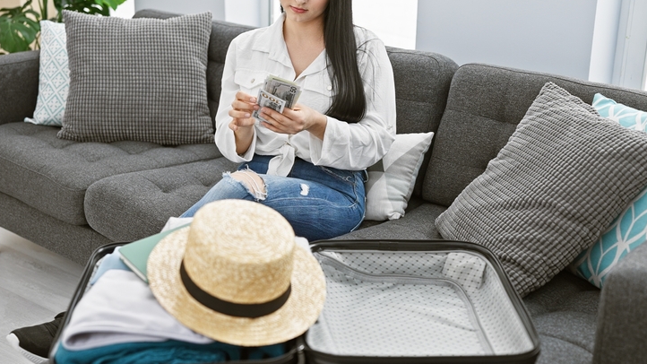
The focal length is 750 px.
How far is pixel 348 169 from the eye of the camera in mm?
2024

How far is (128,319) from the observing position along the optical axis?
3.88 feet

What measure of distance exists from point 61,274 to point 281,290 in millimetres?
1791

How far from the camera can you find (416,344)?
52.3 inches

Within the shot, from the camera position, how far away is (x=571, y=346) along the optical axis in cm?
146

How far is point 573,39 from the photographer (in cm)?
238

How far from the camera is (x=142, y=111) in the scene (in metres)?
2.71

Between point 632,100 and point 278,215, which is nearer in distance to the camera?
point 278,215

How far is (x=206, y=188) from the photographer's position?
92.7 inches

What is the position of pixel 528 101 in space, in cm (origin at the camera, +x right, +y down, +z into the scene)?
(56, -22, 204)

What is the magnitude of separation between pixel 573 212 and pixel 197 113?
5.08 feet

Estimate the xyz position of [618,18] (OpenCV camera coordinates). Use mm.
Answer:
(968, -536, 2421)

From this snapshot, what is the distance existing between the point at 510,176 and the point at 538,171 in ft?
0.27

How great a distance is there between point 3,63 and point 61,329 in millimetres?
1893

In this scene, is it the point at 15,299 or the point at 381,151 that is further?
the point at 15,299

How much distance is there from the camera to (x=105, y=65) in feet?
8.99

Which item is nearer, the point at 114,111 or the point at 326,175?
the point at 326,175

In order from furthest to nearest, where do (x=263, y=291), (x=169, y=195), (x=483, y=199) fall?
(x=169, y=195) > (x=483, y=199) > (x=263, y=291)

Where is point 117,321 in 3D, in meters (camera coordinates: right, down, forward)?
(-0.32, 0.22, 1.18)

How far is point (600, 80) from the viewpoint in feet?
8.06

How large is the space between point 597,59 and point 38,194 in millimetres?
1874

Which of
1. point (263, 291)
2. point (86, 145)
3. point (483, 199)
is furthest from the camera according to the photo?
point (86, 145)

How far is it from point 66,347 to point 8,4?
4355mm
